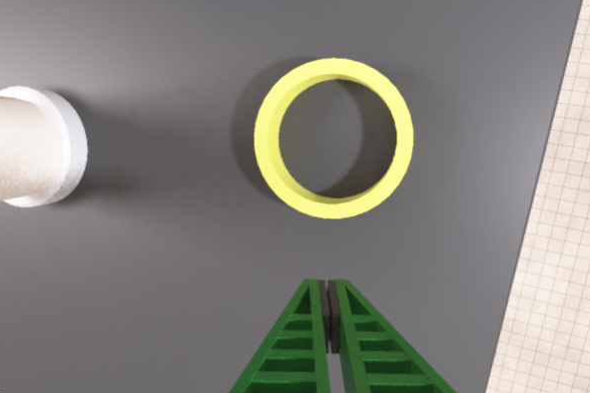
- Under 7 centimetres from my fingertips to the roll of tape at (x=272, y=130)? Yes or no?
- no
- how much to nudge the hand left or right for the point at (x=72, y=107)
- 17.9 centimetres left
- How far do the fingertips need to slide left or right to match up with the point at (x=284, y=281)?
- 1.7 centimetres left
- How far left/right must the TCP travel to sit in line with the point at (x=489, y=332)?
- 10.8 centimetres right
